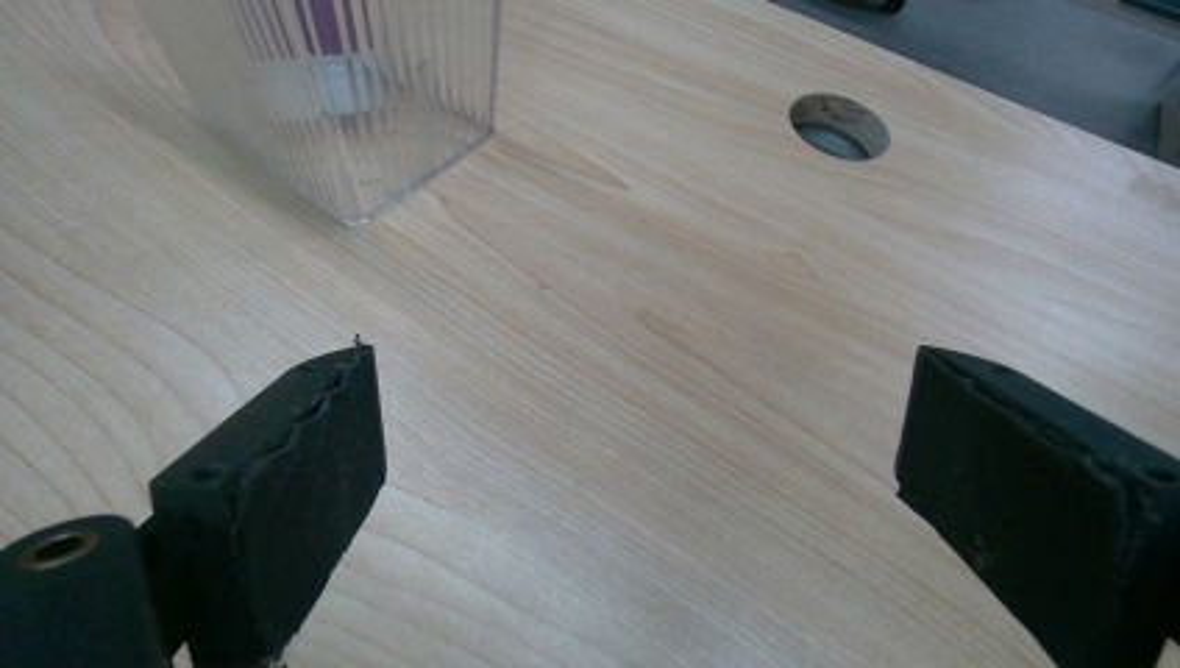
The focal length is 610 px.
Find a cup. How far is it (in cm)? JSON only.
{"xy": [346, 84], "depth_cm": 18.0}
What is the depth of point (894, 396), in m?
0.210
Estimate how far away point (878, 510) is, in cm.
18.6
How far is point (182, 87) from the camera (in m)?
0.255
